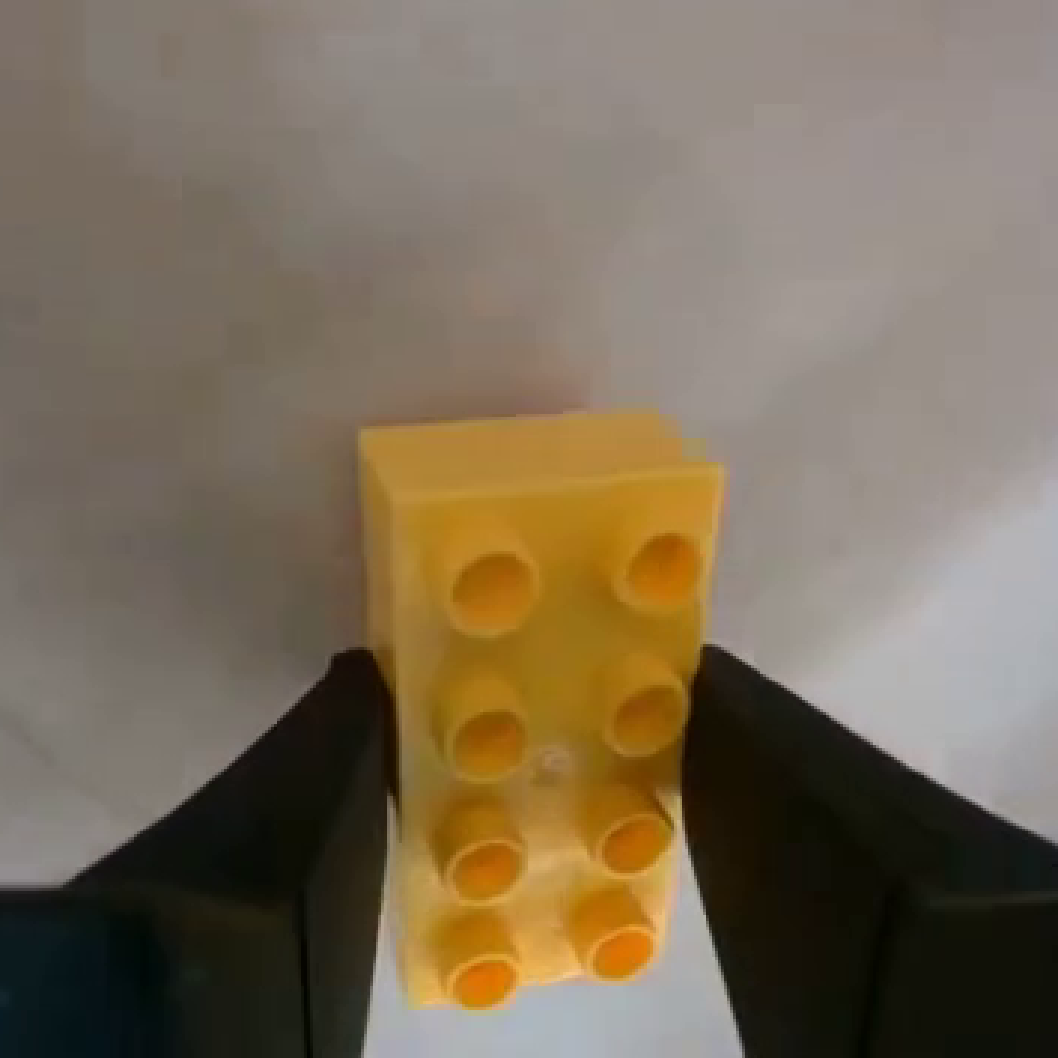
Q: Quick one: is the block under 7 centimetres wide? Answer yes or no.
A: yes
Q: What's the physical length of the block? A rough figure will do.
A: I'd put the block at 6 centimetres.
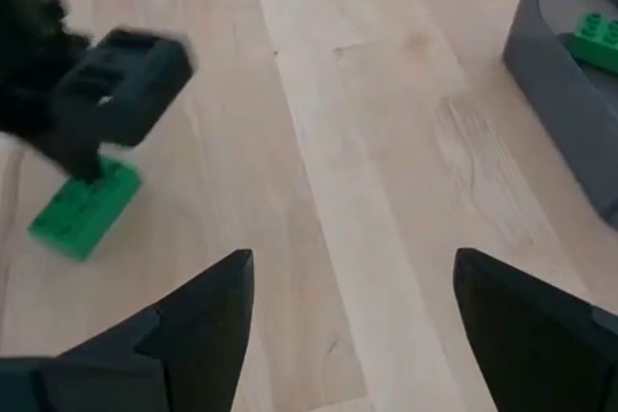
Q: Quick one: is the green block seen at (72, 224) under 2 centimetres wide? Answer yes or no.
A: no
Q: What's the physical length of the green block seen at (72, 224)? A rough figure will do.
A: I'd put the green block seen at (72, 224) at 6 centimetres.
